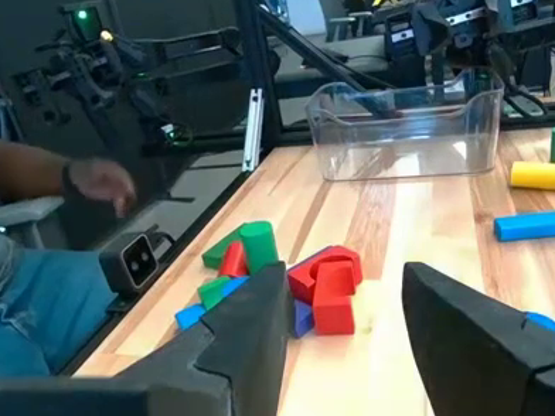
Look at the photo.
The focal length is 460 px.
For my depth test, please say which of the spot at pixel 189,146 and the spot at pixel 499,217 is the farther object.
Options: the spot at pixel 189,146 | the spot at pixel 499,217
the spot at pixel 189,146
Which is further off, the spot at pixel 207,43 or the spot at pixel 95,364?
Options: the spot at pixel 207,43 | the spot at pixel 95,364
the spot at pixel 207,43
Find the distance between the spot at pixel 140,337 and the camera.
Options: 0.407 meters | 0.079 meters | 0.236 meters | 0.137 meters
0.407 meters
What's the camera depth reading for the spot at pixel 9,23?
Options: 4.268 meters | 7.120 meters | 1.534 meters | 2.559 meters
1.534 meters
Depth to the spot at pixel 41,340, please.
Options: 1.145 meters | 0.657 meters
0.657 meters
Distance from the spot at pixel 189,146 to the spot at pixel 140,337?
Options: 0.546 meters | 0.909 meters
0.546 meters
